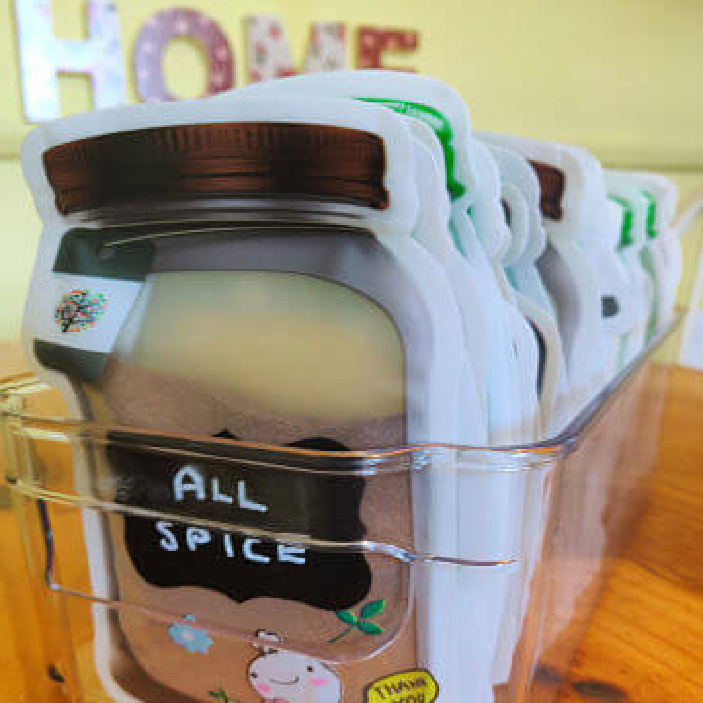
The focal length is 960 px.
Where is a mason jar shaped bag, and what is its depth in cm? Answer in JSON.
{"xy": [266, 362], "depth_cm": 28.8}
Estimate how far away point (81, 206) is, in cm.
29.3
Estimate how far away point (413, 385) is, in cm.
27.5
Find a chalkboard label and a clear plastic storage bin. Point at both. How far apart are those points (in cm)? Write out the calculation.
Chalkboard label: pixel (245, 510), depth ≈ 28.9 cm
Clear plastic storage bin: pixel (325, 594), depth ≈ 29.0 cm
Gap in the image plane ≈ 3.5 cm
Depth gap = 29.0 − 28.9 = 0.1 cm
Total distance = √(gap in the image plane² + depth gap²) = √(3.5² + 0.1²) = 3.5 cm
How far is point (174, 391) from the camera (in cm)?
30.2
